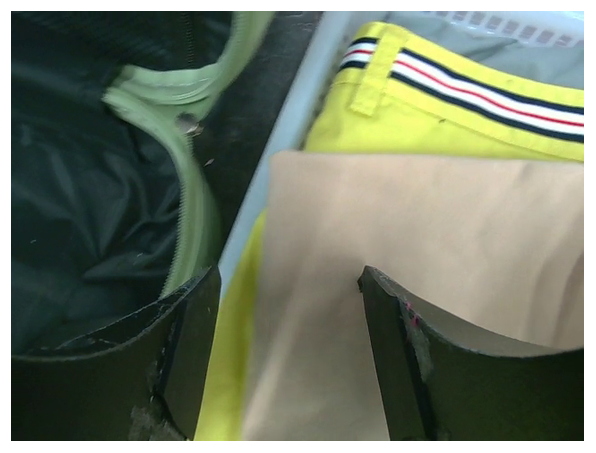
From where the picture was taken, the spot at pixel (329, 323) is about 5.7 inches away.
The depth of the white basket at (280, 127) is 7.3 inches.
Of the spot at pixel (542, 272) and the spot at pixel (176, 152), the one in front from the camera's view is the spot at pixel (542, 272).
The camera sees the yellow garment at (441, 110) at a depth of 6.8 inches.
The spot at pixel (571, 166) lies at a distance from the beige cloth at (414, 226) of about 3.1 inches.
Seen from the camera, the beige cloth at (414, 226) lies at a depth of 6.1 inches.
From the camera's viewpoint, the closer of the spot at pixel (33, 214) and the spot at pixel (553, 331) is the spot at pixel (553, 331).
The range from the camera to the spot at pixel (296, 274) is 5.7 inches.
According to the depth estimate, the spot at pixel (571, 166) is 6.3 inches from the camera.
